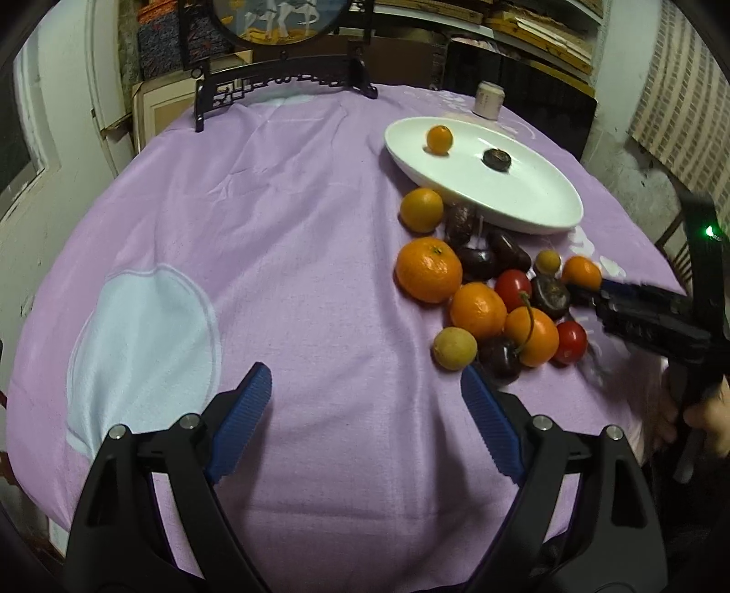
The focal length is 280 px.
1. Pixel x=402, y=441 or pixel x=137, y=310: which one is nearer the camera? Reply in plain English.
Pixel x=402, y=441 is nearer the lens.
2. Estimate depth: pixel x=200, y=195. Reply in plain English.
I'd say 243 mm.
3. From where this photo was taken, how far away is pixel x=133, y=308? Reply in plain English.
About 152 mm from the camera.
4. Find the distance between pixel x=513, y=397 and the camera. Reply in plain English.
Roughly 84 mm from the viewpoint.
5. Check whether the distance from the camera to pixel x=509, y=504 exceeds 200 mm. (yes/no)
no
